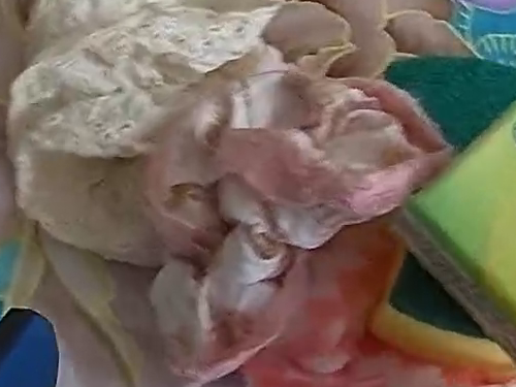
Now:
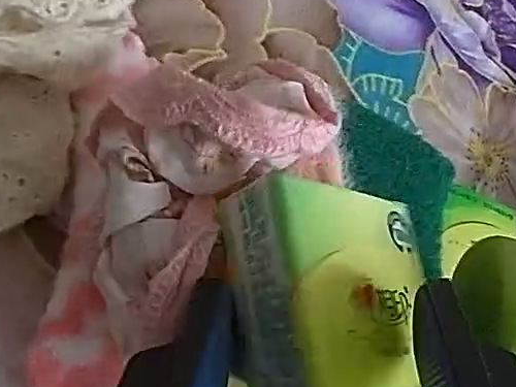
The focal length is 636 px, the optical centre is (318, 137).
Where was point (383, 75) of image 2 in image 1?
[500, 34]
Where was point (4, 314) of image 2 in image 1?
hidden
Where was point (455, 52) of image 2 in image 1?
out of view
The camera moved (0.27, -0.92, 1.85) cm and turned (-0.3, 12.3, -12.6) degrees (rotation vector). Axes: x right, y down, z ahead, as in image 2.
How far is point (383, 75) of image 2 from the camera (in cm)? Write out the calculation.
Match in image 1: (500, 34)
Lens distortion: too large to triangulate
Depth ≈ 26.8 cm
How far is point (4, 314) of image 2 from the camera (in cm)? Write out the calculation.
Match in image 1: hidden, so can't triangulate
Depth ≈ 16.3 cm
